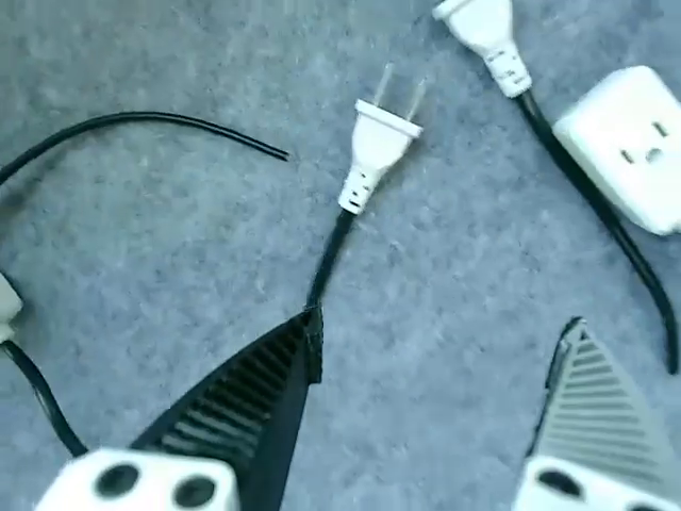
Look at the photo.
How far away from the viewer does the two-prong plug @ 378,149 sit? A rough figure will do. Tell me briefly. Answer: Its depth is about 17 cm.
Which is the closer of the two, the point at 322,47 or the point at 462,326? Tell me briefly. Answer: It's the point at 322,47.
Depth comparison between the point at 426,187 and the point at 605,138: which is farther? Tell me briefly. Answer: I think the point at 426,187.
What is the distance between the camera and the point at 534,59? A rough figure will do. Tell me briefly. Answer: About 16 cm.
